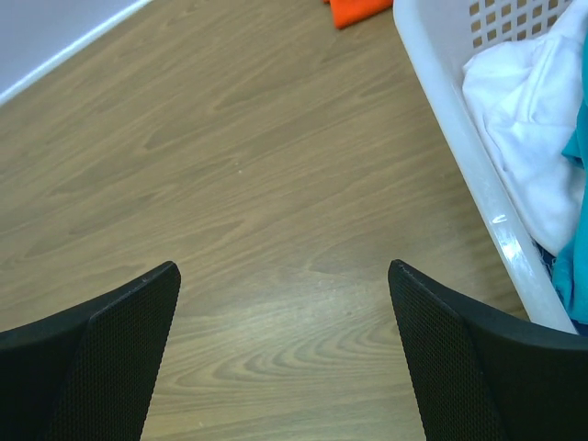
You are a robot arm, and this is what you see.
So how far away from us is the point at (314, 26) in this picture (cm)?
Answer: Maybe 37.9 centimeters.
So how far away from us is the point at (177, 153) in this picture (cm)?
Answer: Maybe 42.1 centimeters.
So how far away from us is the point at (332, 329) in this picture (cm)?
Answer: Maybe 29.8 centimeters.
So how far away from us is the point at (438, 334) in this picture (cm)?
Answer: Maybe 9.8 centimeters.
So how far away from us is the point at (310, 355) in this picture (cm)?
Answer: Maybe 30.1 centimeters.
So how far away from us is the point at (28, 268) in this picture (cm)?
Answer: Maybe 49.3 centimeters.
